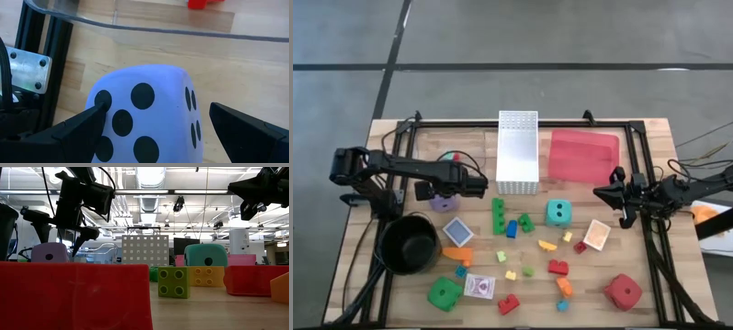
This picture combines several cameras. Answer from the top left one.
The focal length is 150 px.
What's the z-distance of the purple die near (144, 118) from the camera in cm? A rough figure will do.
about 9 cm

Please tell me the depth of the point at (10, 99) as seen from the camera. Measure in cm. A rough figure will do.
about 17 cm

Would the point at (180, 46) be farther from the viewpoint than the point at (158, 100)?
yes

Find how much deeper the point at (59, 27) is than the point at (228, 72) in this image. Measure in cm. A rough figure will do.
about 4 cm

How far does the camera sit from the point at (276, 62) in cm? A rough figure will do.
about 15 cm

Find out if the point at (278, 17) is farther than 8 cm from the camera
yes

